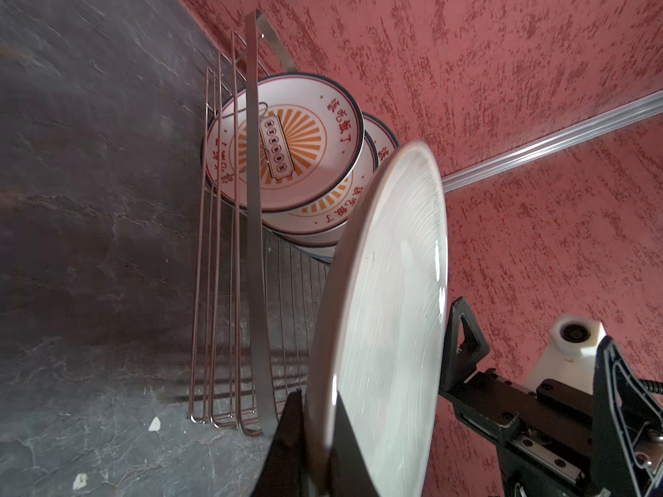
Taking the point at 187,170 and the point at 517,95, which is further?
the point at 517,95

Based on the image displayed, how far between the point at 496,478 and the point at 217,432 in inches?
26.27

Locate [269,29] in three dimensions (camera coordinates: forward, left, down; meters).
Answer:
(0.330, 0.075, -0.246)

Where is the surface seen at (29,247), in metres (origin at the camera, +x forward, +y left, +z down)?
(0.158, 0.185, -0.001)

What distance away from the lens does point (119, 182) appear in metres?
0.221

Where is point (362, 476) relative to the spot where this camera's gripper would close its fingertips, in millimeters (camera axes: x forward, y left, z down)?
(-32, -14, -4)

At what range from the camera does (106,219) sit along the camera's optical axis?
0.671 feet

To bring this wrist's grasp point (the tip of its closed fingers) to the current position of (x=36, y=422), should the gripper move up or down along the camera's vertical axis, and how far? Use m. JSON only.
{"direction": "down", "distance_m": 0.039}

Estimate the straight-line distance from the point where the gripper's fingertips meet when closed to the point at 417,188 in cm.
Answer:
11.6

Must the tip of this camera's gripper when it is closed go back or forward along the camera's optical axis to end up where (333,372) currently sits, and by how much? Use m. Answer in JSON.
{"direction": "back", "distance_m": 0.022}

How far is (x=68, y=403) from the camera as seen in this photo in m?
0.157

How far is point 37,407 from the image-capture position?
0.473 ft

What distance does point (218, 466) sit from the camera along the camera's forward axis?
236mm

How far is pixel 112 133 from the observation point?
22.8 cm

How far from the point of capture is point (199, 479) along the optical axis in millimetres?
217

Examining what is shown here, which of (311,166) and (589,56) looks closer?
(311,166)

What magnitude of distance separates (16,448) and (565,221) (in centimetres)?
95.0

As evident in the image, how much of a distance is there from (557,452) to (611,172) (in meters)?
0.774

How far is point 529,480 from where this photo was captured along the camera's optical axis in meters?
0.225

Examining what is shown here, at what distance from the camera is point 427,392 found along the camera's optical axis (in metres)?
0.215

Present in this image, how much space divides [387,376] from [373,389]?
0.019 metres

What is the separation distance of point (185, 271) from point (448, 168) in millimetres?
775

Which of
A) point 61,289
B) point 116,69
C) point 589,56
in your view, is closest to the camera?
point 61,289

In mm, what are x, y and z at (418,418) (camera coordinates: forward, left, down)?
(201, -60, 112)

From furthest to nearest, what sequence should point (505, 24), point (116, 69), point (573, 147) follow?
1. point (573, 147)
2. point (505, 24)
3. point (116, 69)

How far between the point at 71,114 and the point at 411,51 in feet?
1.674

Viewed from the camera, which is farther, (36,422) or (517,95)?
(517,95)
